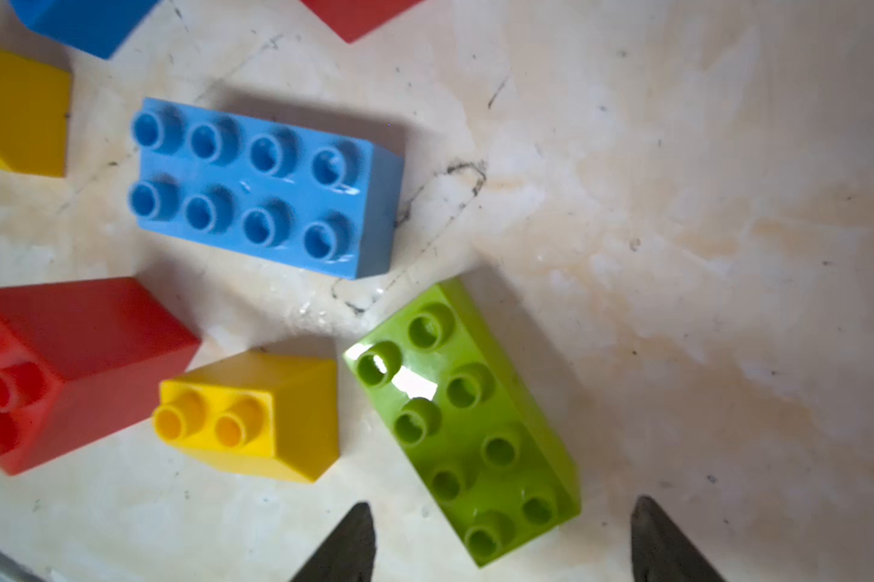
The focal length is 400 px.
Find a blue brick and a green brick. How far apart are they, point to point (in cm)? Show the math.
Blue brick: at (260, 188), depth ≈ 10.0 cm
Green brick: at (457, 406), depth ≈ 9.6 cm
Offset across the image ≈ 7.0 cm
Depth offset = 10.0 − 9.6 = 0.4 cm
Total distance = √(offset across the image² + depth offset²) = √(7.0² + 0.4²) = 7.0 cm
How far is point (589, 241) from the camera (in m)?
0.109
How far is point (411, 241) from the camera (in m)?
0.116
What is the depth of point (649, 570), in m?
0.090
